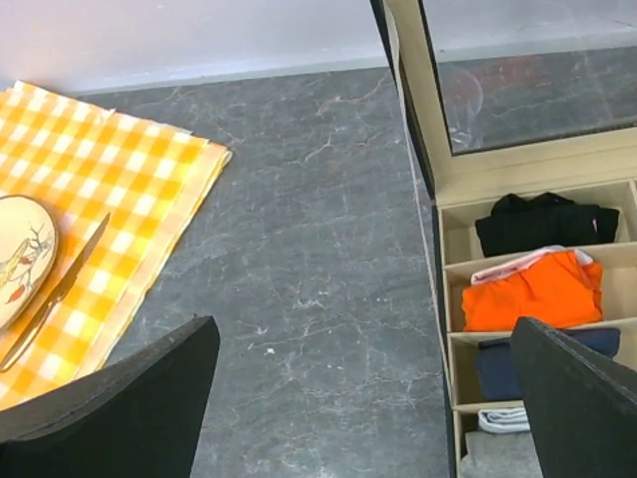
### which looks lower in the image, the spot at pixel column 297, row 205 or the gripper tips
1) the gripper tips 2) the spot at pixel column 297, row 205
1

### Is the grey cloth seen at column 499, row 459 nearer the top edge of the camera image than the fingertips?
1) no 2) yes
1

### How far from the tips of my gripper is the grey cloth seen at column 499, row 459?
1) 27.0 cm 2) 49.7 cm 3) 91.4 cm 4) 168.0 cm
1

